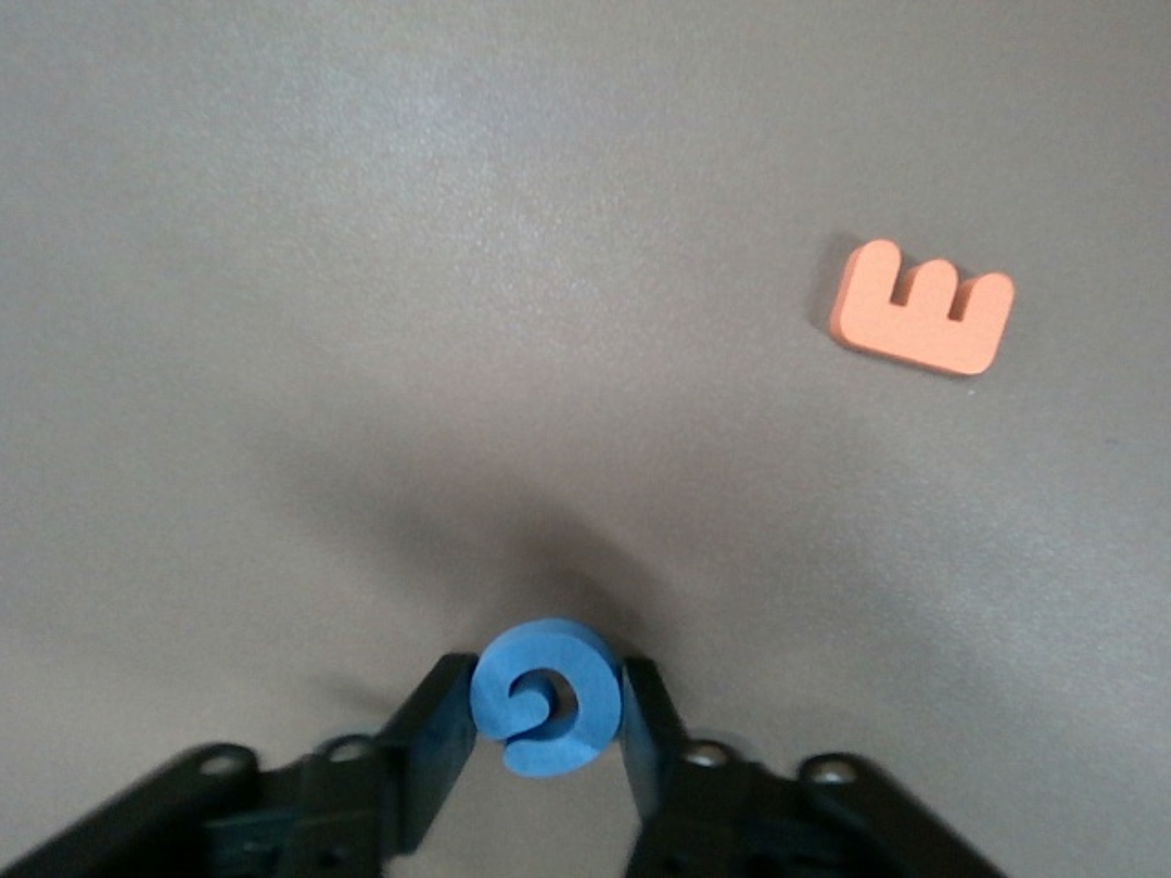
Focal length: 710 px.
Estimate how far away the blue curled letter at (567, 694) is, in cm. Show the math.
True size: about 2.9 cm
Opposite edges: (473, 706), (618, 689)
Size in the image = sqrt((618 - 473)^2 + (706 - 689)^2) = 146 px
Distance from the camera = focal length * true size / size in the image = 710 * 2.9 / 146 = 14.1 cm
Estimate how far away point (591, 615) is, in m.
0.153
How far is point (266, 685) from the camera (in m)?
0.155
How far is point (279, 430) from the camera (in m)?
0.148
